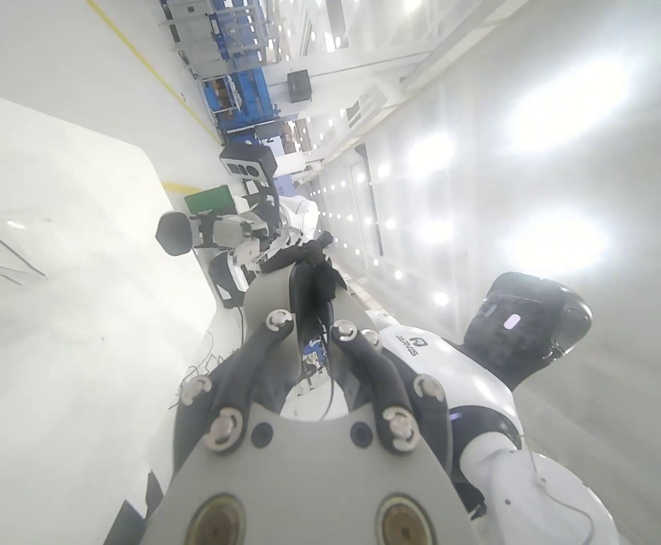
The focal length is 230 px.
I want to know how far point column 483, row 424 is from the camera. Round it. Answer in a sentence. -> In this image, the depth of point column 483, row 424 is roughly 37 cm.
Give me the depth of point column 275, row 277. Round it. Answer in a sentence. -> Point column 275, row 277 has a depth from the camera of 12 cm.
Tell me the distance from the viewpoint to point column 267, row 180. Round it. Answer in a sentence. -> From the viewpoint of this photo, point column 267, row 180 is 30 cm away.
